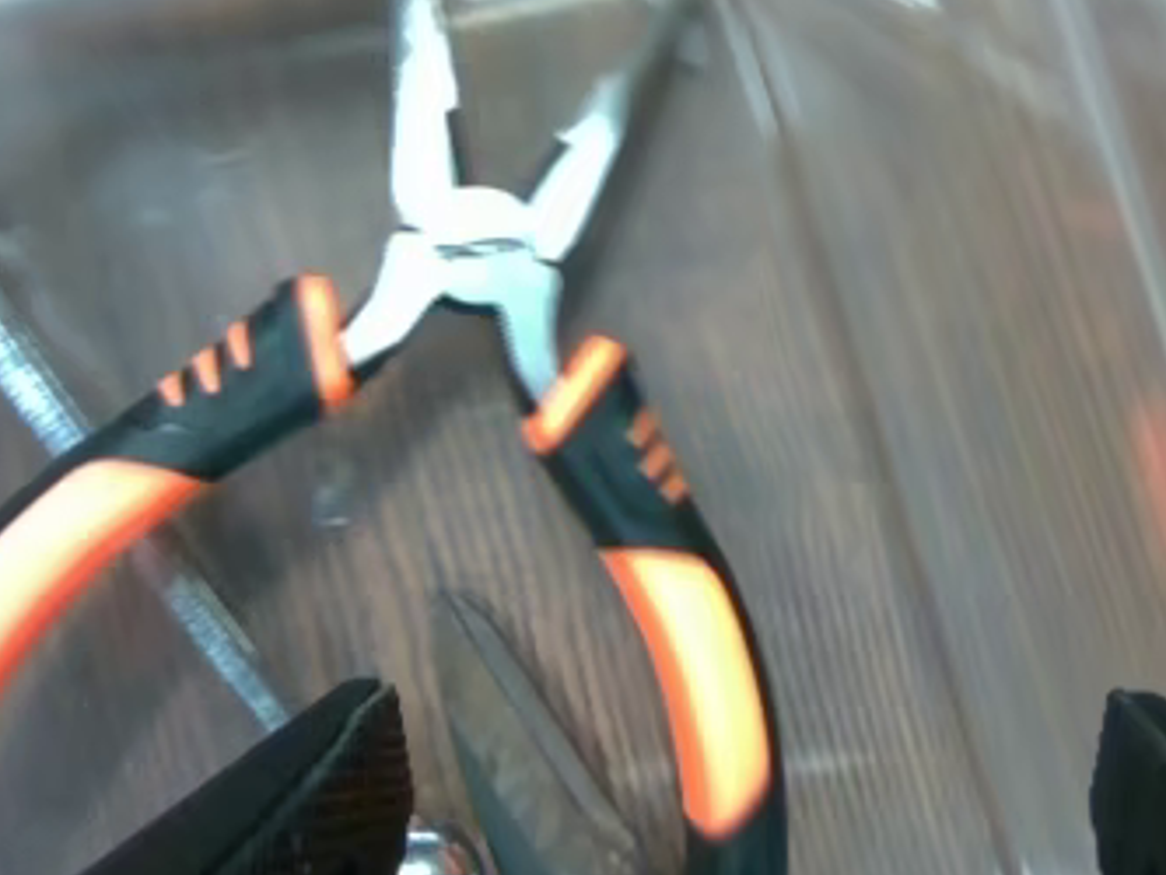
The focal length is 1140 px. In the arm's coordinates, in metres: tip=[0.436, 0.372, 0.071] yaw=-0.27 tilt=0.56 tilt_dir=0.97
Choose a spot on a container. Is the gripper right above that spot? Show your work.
Container: at (964, 274)
Spot straight below the gripper: (669, 633)
Gap right in the image ≈ 0.050 m
Gap up in the image ≈ 0.051 m
Image right, in the arm's axes = (cos(yaw), sin(yaw)) = (cos(-0.27), sin(-0.27)) = (0.964, -0.267)
Image up, in the arm's axes = (-sin(yaw), cos(yaw)) = (0.267, 0.964)
Move = gap right * image right + gap up * image up = 0.050 * (0.964, -0.267) + 0.051 * (0.267, 0.964) = (0.062, 0.036) m
Target = tip + move = (0.436, 0.372) + (0.062, 0.036) = (0.498, 0.408) m
Distance to move = sqrt(0.062^2 + 0.036^2) = 0.072 m
Lined up (within 0.02 m)? 0.072 >= 0.02, so no
